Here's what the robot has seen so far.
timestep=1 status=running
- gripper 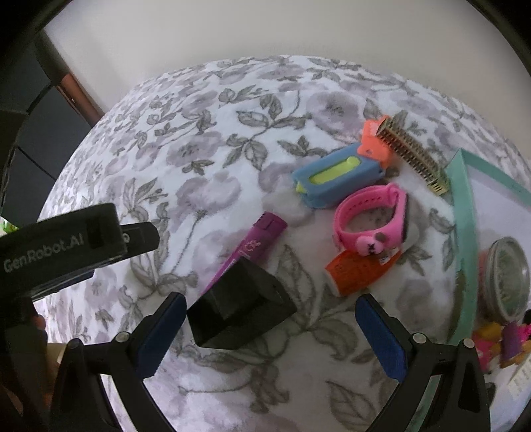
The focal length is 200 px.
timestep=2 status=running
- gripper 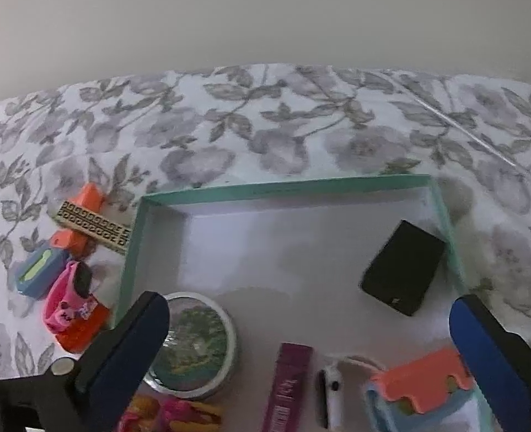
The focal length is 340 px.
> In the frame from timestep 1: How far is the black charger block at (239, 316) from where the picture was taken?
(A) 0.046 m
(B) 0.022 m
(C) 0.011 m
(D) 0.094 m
D
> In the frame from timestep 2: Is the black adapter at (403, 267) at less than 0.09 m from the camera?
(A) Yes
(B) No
B
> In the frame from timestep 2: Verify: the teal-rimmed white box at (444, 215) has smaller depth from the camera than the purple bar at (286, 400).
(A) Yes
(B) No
B
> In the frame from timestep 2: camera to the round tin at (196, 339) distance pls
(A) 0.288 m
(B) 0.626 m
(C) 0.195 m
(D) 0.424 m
C
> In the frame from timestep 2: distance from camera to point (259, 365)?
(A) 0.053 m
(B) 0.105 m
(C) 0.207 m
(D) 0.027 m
C
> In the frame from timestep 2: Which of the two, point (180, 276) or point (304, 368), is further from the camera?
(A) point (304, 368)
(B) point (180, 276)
B
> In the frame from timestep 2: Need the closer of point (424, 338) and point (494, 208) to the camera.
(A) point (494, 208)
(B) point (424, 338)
B
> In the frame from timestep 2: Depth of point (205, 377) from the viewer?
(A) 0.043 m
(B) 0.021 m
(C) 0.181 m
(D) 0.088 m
C
